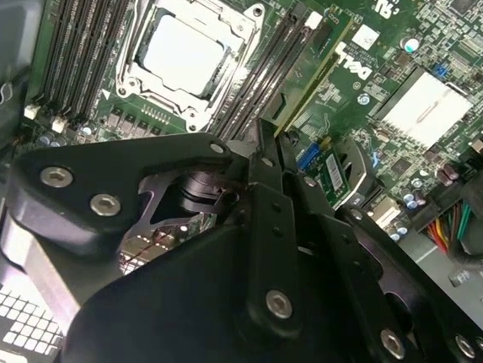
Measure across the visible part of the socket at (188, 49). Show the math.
Actual size ~ 7.4 cm
Edges: (132, 21), (237, 74)
Size in pixels = sqrt((237 - 132)**2 + (74 - 21)**2) = 118 px
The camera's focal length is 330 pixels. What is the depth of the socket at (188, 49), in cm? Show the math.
Distance from the camera = focal length * actual size / size in pixels = 330 * 7.4 / 118 = 20.7 cm
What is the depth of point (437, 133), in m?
0.228
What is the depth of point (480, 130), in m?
0.239
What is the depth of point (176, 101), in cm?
23.5
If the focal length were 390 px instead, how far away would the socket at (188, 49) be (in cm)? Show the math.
Distance from the camera = focal length * actual size / size in pixels = 390 * 7.4 / 118 = 24.5 cm
